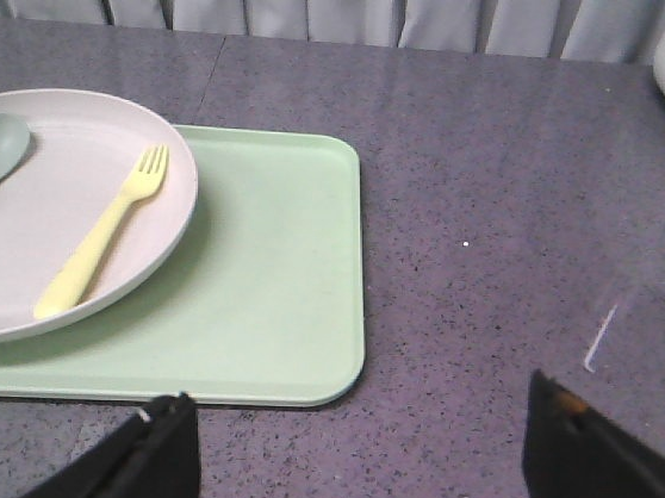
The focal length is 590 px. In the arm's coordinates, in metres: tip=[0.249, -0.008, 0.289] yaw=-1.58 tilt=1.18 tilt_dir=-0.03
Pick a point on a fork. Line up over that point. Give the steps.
Fork: at (62, 292)
Where the gripper would land: below the picture
Gap right in the picture ≈ -0.171 m
Gap up in the picture ≈ 0.192 m
Picture right, in the arm's axes = (cos(yaw), sin(yaw)) = (cos(-1.58), sin(-1.58)) = (-0.009, -1.000)
Picture up, in the arm's axes = (-sin(yaw), cos(yaw)) = (1.000, -0.009)
Move = gap right × picture right + gap up × picture up = -0.171 × (-0.009, -1.000) + 0.192 × (1.000, -0.009) = (0.194, 0.169) m
New position = tip + move = (0.249, -0.008) + (0.194, 0.169) = (0.443, 0.161) m
Length of the move = √(0.194² + 0.169²) = 0.257 m
Lined up before the move (within 0.02 m)? 0.257 ≥ 0.02, so no
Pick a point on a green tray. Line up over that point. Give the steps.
Green tray: at (248, 318)
Where the gripper would land: below the picture
Gap right in the picture ≈ -0.058 m
Gap up in the picture ≈ 0.180 m
Picture right, in the arm's axes = (cos(yaw), sin(yaw)) = (cos(-1.58), sin(-1.58)) = (-0.009, -1.000)
Picture up, in the arm's axes = (-sin(yaw), cos(yaw)) = (1.000, -0.009)
Move = gap right × picture right + gap up × picture up = -0.058 × (-0.009, -1.000) + 0.180 × (1.000, -0.009) = (0.181, 0.056) m
New position = tip + move = (0.249, -0.008) + (0.181, 0.056) = (0.430, 0.048) m
Length of the move = √(0.181² + 0.056²) = 0.189 m
Lined up before the move (within 0.02 m)? 0.189 ≥ 0.02, so no
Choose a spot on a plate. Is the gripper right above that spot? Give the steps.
Plate: at (31, 219)
Where the gripper would land: below the picture
Gap right in the picture ≈ -0.214 m
Gap up in the picture ≈ 0.260 m
Picture right, in the arm's axes = (cos(yaw), sin(yaw)) = (cos(-1.58), sin(-1.58)) = (-0.009, -1.000)
Picture up, in the arm's axes = (-sin(yaw), cos(yaw)) = (1.000, -0.009)
Move = gap right × picture right + gap up × picture up = -0.214 × (-0.009, -1.000) + 0.260 × (1.000, -0.009) = (0.262, 0.212) m
New position = tip + move = (0.249, -0.008) + (0.262, 0.212) = (0.511, 0.204) m
Length of the move = √(0.262² + 0.212²) = 0.337 m
Lined up (within 0.02 m)? 0.337 ≥ 0.02, so no
